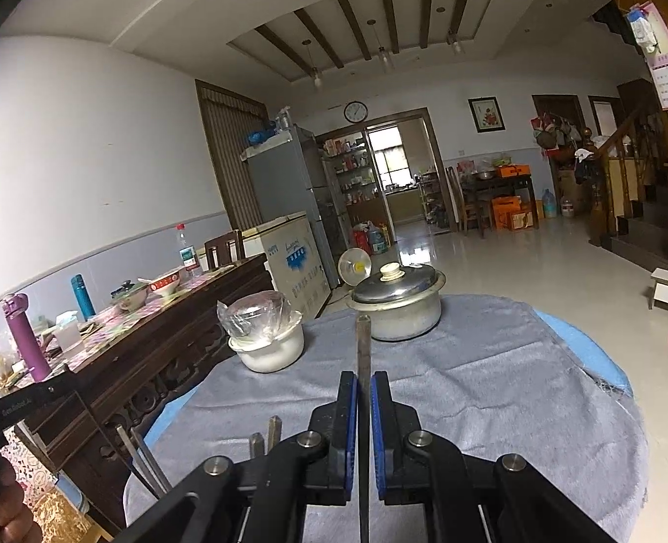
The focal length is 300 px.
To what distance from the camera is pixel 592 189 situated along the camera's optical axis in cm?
210.4

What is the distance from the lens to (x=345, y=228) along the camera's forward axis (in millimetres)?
3988

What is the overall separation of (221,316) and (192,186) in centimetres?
203.6

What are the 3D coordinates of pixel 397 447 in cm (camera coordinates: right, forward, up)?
(1.8, 7.8, -5.2)

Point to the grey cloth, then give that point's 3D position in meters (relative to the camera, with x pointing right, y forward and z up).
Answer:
(477, 396), at (0.205, 0.370, -0.177)

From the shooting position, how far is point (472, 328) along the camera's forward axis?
55.4 cm

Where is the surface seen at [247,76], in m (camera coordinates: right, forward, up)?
(-1.077, 2.974, 2.350)

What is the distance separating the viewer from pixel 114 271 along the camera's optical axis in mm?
1416

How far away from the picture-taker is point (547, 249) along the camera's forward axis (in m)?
2.533

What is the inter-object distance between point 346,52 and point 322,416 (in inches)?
165.00

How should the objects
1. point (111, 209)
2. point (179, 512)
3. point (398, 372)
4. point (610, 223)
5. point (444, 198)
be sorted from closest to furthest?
point (179, 512) < point (398, 372) < point (111, 209) < point (610, 223) < point (444, 198)

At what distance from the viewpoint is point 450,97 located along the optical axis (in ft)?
12.942

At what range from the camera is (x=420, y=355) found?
1.727 ft

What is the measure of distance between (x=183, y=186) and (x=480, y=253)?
3.006 meters

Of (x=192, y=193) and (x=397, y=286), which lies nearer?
(x=397, y=286)

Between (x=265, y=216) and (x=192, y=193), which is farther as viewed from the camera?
(x=265, y=216)

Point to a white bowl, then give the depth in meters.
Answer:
[269, 347], 0.600 meters

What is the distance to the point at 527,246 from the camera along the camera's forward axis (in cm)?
278.2

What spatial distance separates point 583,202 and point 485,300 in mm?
4340

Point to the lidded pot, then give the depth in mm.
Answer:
(396, 305), 556 mm

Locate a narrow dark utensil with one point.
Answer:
(363, 347)
